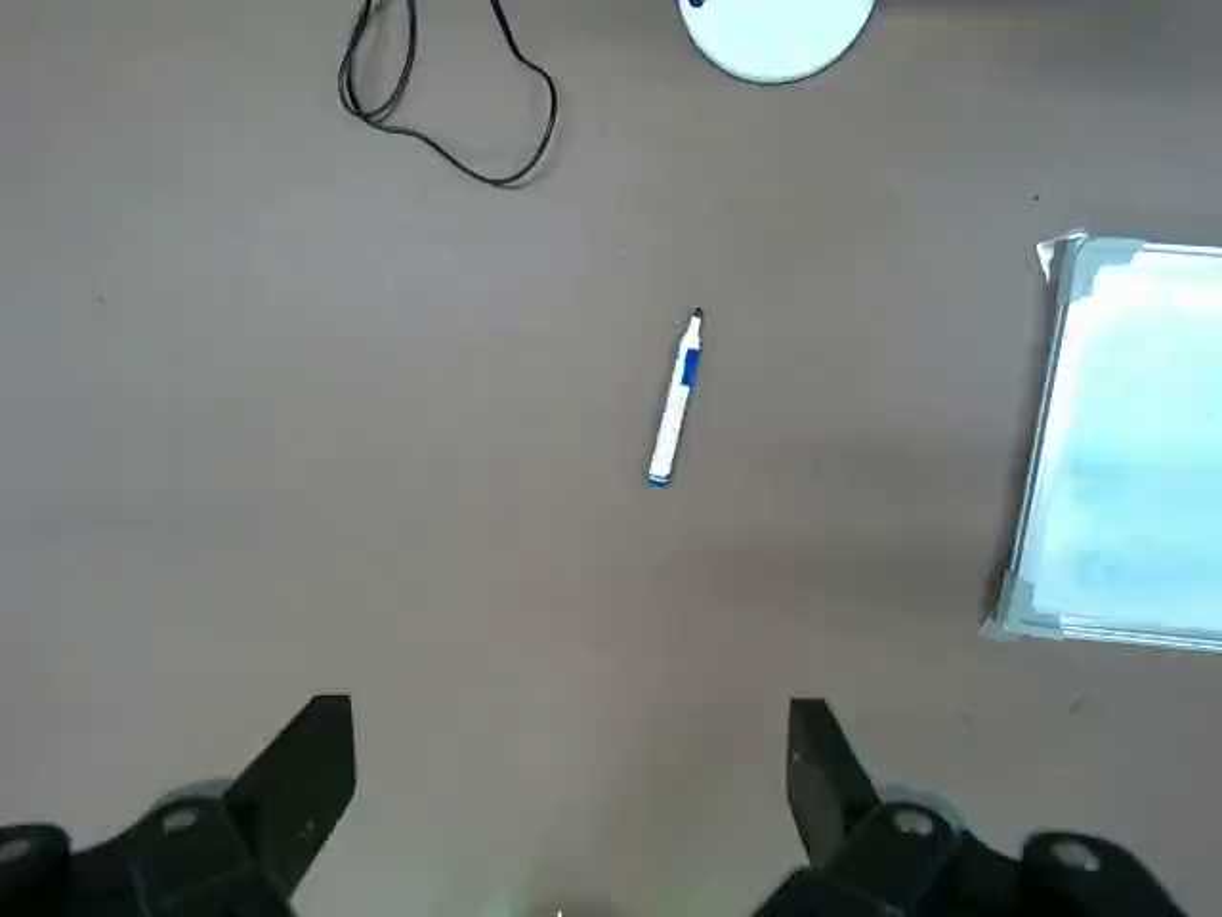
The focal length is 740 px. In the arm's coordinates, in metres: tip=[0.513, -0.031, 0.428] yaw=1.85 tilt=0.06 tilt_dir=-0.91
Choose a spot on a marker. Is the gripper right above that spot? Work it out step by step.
Marker: pixel (690, 344)
Spot straight below the gripper: (644, 452)
Error right in the picture ~ 0.034 m
Error up in the picture ~ 0.083 m
Picture right, in the arm's axes = (cos(yaw), sin(yaw)) = (cos(1.85), sin(1.85)) = (-0.276, 0.961)
Picture up, in the arm's axes = (-sin(yaw), cos(yaw)) = (-0.961, -0.276)
Move = error right * picture right + error up * picture up = 0.034 * (-0.276, 0.961) + 0.083 * (-0.961, -0.276) = (-0.089, 0.010) m
Target = tip + move = (0.513, -0.031) + (-0.089, 0.010) = (0.424, -0.021) m
Distance to move = sqrt((-0.089)**2 + 0.010**2) = 0.090 m
Lined up (within 0.02 m)? 0.090 >= 0.02, so no
